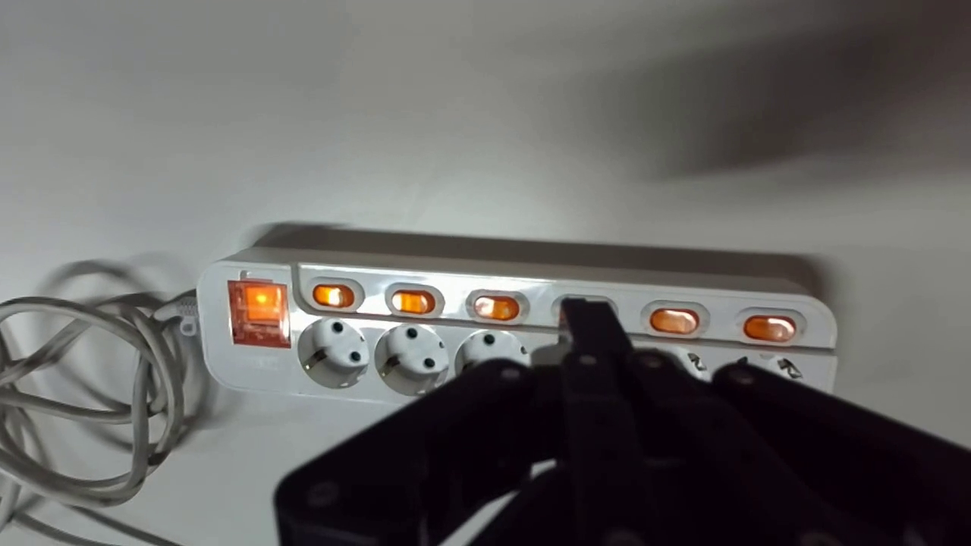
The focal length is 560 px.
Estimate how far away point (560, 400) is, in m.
0.122
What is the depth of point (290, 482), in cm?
8.8
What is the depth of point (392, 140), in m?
0.292
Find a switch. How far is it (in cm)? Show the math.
Position in the image: (674, 320)
Opposite edges: (649, 321), (699, 321)
Apparent span = 699 - 649 = 50 px
Real span ~ 2.2 cm
Distance = focal length * real span / apparent span = 560 * 2.2 / 50 = 24.6 cm
